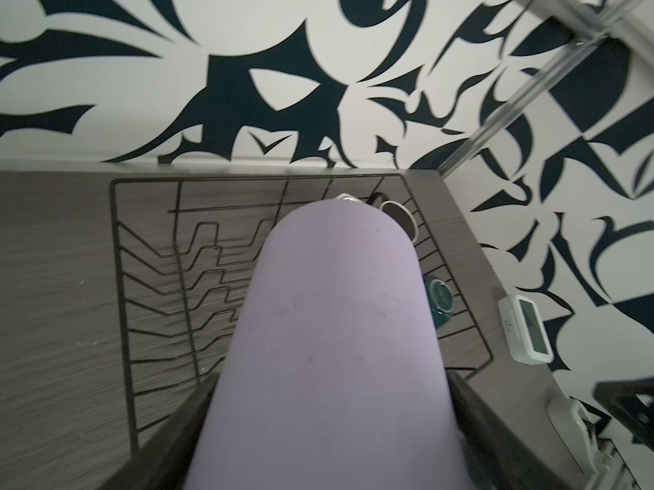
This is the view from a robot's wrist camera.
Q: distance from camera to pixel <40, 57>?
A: 0.300 m
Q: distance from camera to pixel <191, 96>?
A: 0.396 m
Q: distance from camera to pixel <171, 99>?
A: 0.389 m
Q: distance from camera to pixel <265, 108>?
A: 0.458 m
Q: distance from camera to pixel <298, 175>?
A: 0.583 m
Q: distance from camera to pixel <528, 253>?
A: 0.721 m
